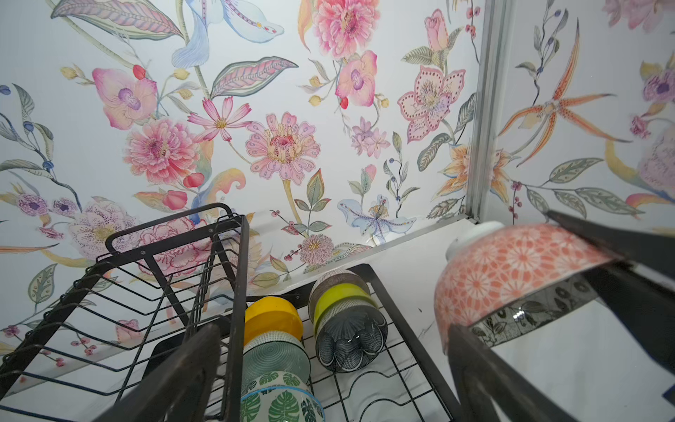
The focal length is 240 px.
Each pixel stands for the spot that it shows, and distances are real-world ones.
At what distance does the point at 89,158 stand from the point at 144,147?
8.4 cm

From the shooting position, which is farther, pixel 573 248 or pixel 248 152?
pixel 248 152

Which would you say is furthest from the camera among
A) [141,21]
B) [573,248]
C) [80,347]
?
[80,347]

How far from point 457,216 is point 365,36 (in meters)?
0.516

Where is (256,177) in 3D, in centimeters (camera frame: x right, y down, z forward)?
(-16.4, -5.6, 50.4)

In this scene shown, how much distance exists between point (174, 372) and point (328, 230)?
54.2 cm

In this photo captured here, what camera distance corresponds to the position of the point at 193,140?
44.1 centimetres

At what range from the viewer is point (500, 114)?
558 millimetres

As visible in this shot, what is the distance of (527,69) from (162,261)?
845 millimetres

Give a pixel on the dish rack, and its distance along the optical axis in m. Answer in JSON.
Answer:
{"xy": [238, 292], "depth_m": 0.226}

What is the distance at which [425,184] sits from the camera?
64.1cm

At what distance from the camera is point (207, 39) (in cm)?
39.0

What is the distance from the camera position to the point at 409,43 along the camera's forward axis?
48.5cm

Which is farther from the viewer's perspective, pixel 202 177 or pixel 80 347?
pixel 80 347

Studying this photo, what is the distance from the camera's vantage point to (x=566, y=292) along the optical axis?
6.79 inches

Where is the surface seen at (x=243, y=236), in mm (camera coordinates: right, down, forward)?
(-120, 38, 315)

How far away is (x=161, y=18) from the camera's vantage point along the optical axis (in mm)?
364

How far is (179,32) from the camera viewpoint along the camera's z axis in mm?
377
